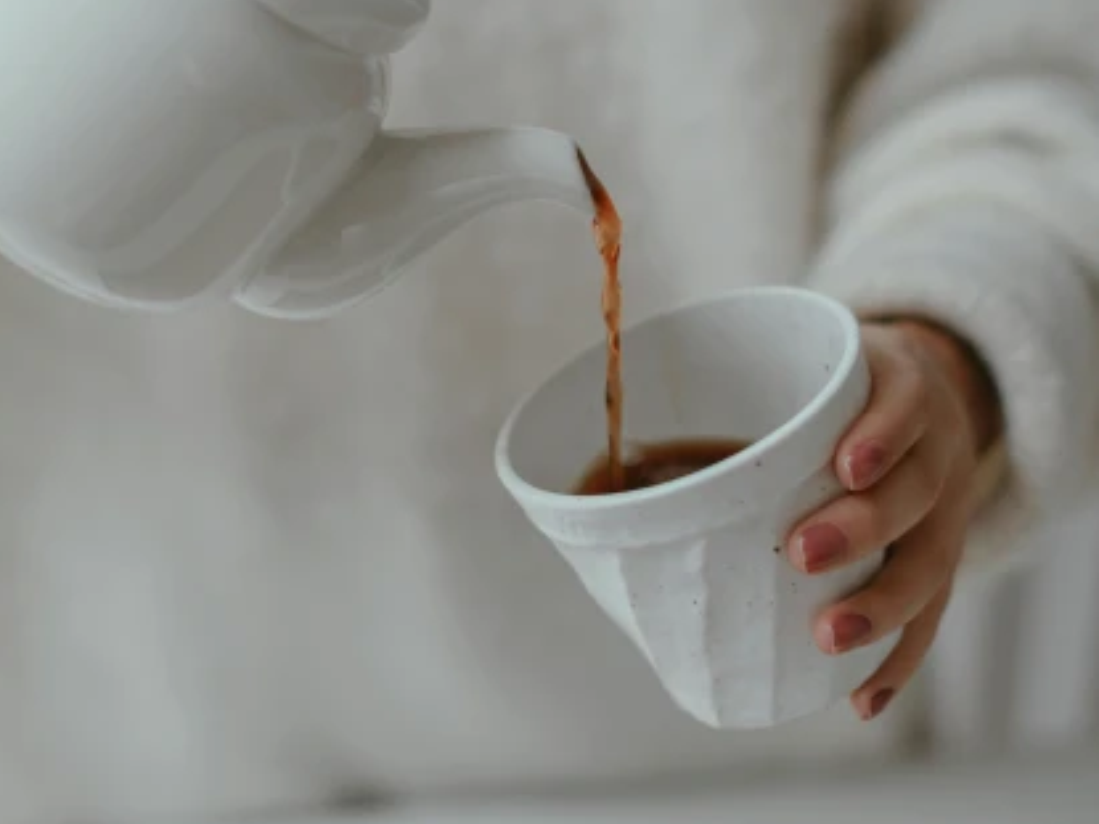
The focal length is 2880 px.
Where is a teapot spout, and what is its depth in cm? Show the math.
Pixel: (409, 210)
Opposite edges: (239, 298), (565, 136)
Size in pixels = sqrt((565 - 239)^2 + (298 - 136)^2) = 364 px
True size: about 8.1 cm
Depth = focal length * true size / size in pixels = 2880 * 8.1 / 364 = 64.1 cm
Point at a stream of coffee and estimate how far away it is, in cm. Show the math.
Pixel: (644, 457)
Opposite edges: (578, 149), (652, 486)
Size in pixels = sqrt((652 - 578)^2 + (486 - 149)^2) = 345 px
True size: about 8.8 cm
Depth = focal length * true size / size in pixels = 2880 * 8.8 / 345 = 73.5 cm
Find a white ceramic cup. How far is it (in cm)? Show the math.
Pixel: (711, 515)
Opposite edges: (689, 308), (732, 721)
Size in pixels = sqrt((732 - 689)^2 + (721 - 308)^2) = 415 px
True size: about 9.9 cm
Depth = focal length * true size / size in pixels = 2880 * 9.9 / 415 = 68.7 cm
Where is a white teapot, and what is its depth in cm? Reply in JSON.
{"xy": [173, 62], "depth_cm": 58.9}
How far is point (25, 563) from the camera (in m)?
0.985
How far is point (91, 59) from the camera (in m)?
0.590
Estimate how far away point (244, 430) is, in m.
0.950
